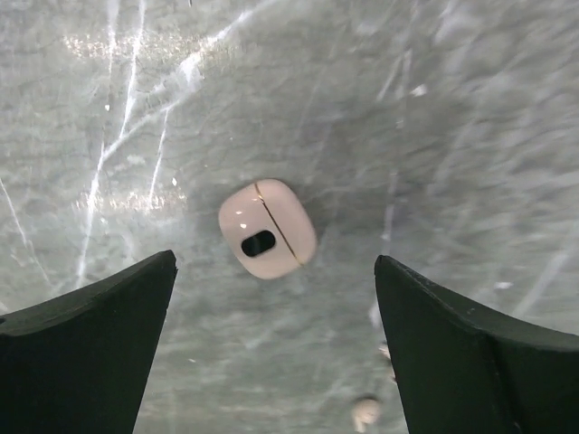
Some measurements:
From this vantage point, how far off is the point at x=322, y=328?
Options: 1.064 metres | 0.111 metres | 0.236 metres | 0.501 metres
0.236 metres
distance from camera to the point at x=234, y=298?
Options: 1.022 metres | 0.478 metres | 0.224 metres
0.224 metres
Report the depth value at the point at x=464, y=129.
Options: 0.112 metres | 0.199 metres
0.199 metres
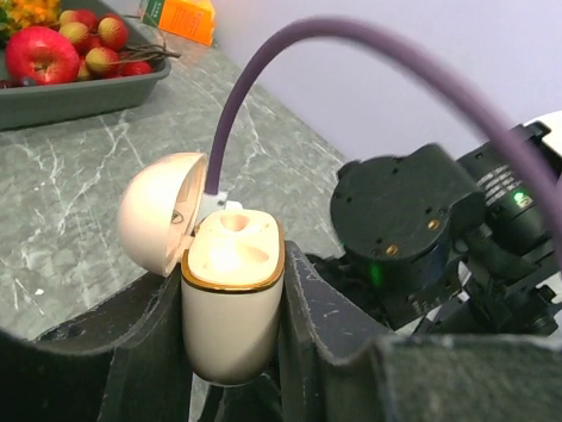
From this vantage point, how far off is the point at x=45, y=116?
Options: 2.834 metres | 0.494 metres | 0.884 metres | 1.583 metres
0.494 metres
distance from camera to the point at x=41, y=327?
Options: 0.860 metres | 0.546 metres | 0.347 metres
0.347 metres
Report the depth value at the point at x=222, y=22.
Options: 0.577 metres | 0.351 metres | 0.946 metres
0.946 metres
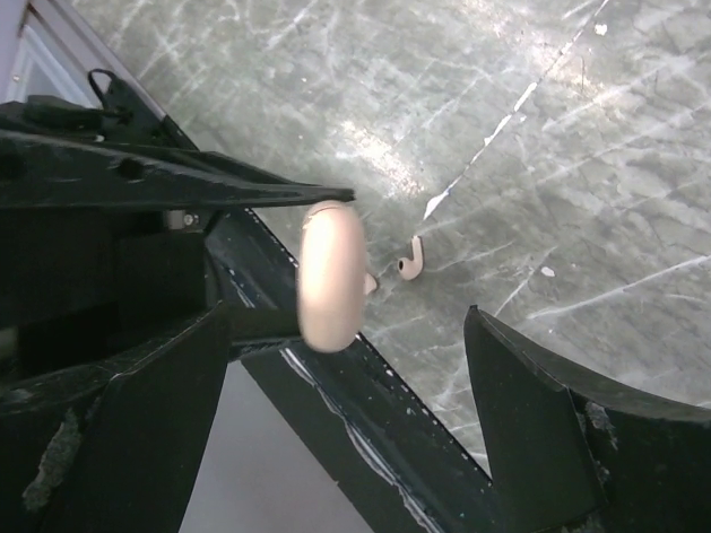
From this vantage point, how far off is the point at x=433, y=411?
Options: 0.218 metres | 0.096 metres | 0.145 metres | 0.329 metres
0.329 metres
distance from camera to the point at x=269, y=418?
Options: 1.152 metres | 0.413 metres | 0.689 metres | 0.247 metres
0.413 metres
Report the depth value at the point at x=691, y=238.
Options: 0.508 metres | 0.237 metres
0.237 metres
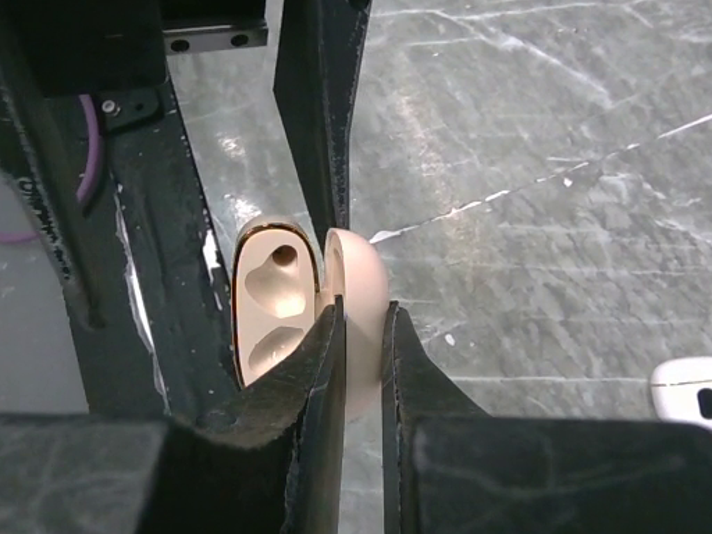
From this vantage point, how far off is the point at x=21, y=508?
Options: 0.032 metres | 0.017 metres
0.032 metres
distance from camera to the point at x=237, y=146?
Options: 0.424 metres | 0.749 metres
0.424 metres
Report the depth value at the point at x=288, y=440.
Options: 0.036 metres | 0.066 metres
0.066 metres
